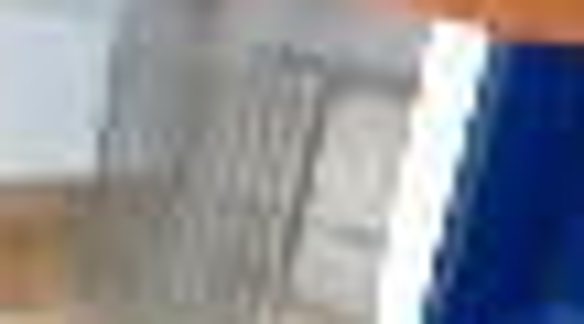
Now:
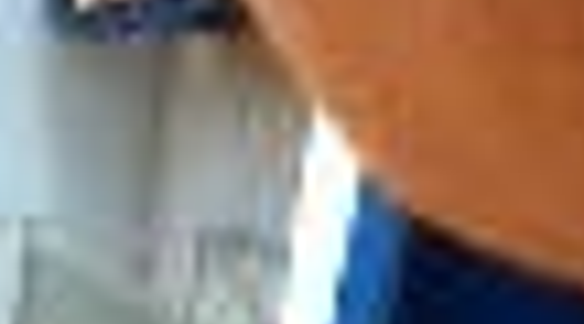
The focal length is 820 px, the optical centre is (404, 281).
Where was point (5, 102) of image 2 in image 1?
out of view
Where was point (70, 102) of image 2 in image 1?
out of view
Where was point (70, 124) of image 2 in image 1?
out of view
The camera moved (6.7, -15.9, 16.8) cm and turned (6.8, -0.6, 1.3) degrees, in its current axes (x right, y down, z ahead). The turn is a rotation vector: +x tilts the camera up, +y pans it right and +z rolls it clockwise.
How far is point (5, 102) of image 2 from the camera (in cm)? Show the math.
In image 1: out of view, so can't triangulate
Depth ≈ 119.6 cm
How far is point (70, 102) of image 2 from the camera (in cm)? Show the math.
In image 1: out of view, so can't triangulate
Depth ≈ 128.6 cm
